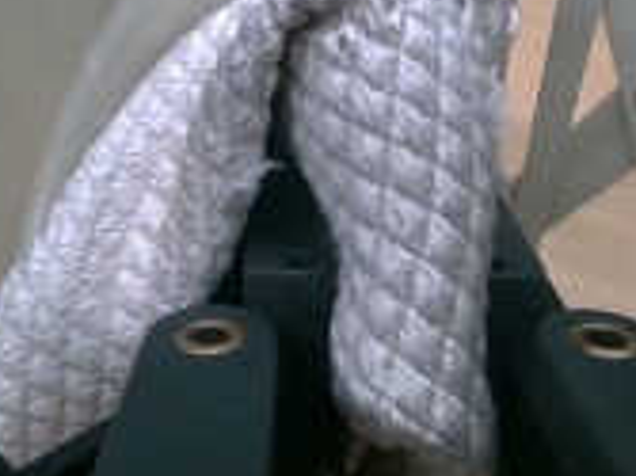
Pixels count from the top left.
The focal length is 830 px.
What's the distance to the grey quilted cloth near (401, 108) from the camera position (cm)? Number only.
8.1
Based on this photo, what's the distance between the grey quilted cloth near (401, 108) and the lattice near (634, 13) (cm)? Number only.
7.4
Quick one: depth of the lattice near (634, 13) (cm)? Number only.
13.5
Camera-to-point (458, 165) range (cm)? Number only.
8.1
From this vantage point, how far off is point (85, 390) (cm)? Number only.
9.2
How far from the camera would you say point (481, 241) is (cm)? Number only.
8.1
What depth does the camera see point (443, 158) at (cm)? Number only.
8.0
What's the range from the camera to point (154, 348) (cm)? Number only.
7.3
